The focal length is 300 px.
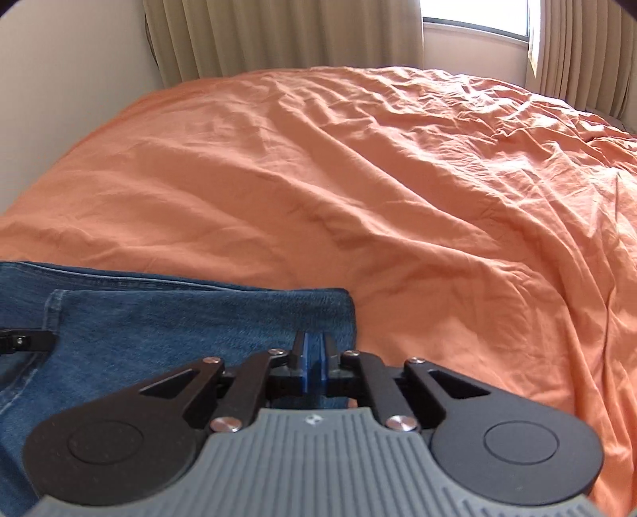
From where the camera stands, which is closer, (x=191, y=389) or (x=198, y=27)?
(x=191, y=389)

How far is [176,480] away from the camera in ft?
0.123

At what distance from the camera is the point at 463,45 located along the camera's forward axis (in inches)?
39.89

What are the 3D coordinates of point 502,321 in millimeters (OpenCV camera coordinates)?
(116, 33, 160)

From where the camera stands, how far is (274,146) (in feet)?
1.110

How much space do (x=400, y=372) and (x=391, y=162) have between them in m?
0.252

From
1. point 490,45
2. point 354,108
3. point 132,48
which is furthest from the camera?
point 132,48

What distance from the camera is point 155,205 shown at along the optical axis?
27.5 cm

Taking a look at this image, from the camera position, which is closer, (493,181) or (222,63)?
(493,181)

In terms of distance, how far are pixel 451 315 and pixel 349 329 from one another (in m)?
0.065

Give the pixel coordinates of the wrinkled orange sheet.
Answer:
[378, 179]

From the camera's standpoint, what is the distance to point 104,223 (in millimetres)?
266

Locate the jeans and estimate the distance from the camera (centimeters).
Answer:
[179, 318], 18.5 centimeters

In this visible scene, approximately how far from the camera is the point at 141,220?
26.0 centimetres

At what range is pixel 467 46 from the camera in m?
1.009

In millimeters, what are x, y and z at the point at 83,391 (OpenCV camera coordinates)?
(-172, 90, 153)

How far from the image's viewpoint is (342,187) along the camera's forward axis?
0.264 m

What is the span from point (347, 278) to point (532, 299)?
13.4cm

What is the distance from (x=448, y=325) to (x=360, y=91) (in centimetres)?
47.9
